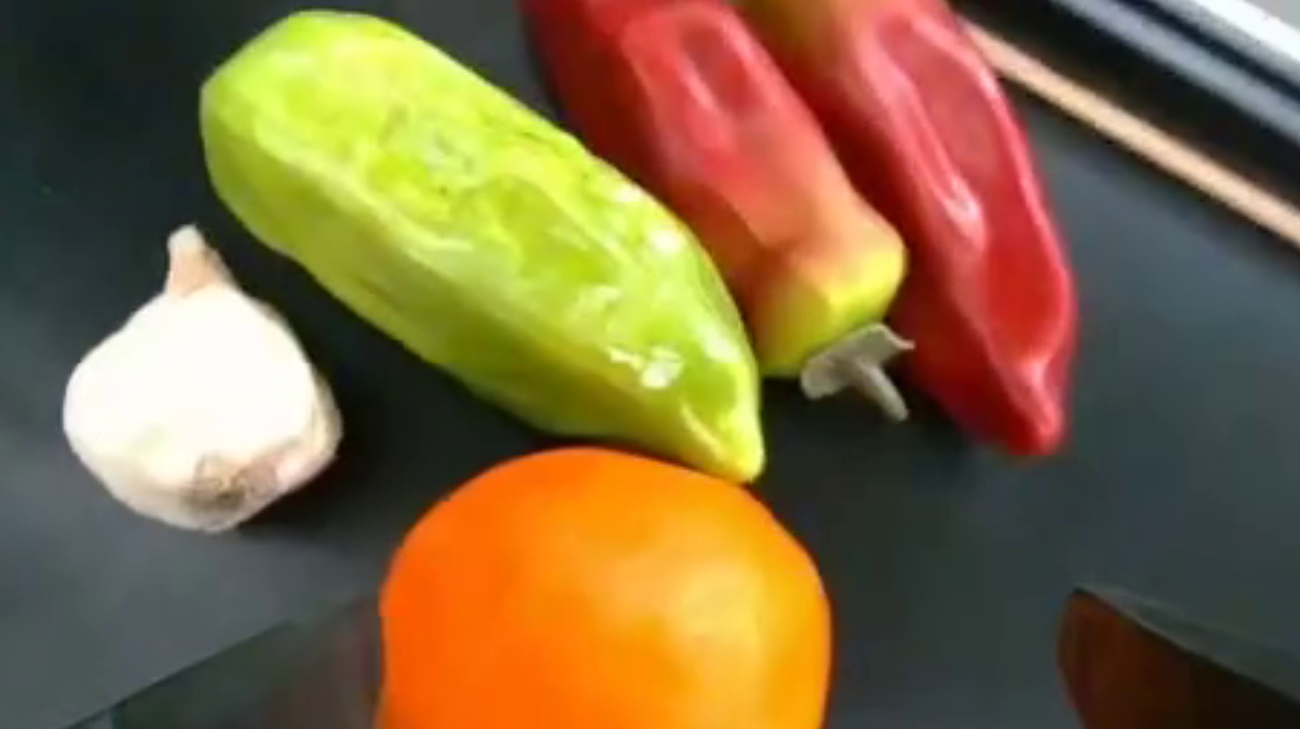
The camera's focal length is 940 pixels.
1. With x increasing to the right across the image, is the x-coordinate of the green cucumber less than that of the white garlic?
No
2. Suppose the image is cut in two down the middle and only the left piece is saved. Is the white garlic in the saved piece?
Yes
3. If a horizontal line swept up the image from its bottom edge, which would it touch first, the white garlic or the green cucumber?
The white garlic
